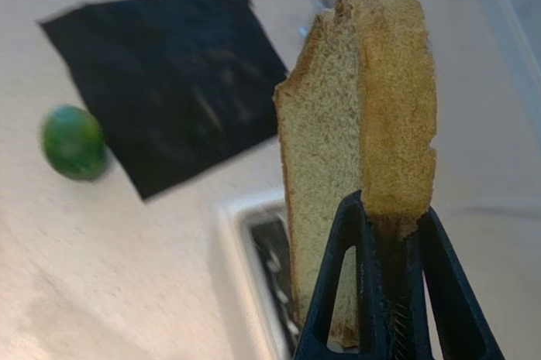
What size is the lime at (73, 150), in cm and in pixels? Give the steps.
Real size ≈ 7.7 cm
Edge pixels: (67, 105), (78, 178)
Size in pixels = √((78 - 67)² + (178 - 105)²) = 74 px
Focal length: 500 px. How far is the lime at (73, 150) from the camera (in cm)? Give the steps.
Depth = focal length × real size / size in pixels = 500 × 7.7 / 74 = 52.0 cm
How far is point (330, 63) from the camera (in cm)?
14.8
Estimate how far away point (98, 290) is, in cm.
51.3
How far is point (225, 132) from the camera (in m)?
0.61
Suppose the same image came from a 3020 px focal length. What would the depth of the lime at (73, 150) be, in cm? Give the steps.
Depth = focal length × real size / size in pixels = 3020 × 7.7 / 74 = 314.2 cm
